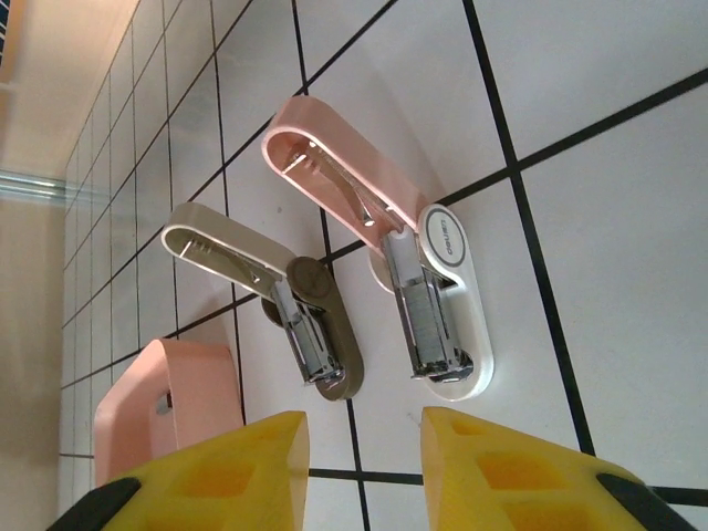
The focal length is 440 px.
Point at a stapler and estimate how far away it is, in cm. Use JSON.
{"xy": [301, 299], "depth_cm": 19.4}
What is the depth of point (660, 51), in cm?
11.7
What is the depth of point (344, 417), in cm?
20.1
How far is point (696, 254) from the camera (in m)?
0.109
